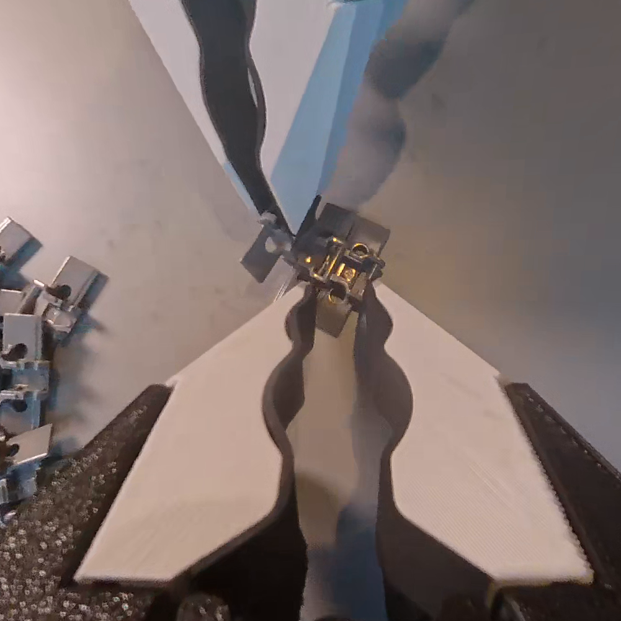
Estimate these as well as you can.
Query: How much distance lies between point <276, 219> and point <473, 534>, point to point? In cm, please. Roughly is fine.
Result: 11 cm
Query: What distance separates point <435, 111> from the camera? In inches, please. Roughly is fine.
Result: 7 in.
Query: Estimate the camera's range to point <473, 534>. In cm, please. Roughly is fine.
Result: It's 7 cm away.
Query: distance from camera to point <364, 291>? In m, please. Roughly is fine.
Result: 0.15 m.
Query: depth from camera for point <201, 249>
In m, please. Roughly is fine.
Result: Approximately 0.17 m.
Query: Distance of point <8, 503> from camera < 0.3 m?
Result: yes
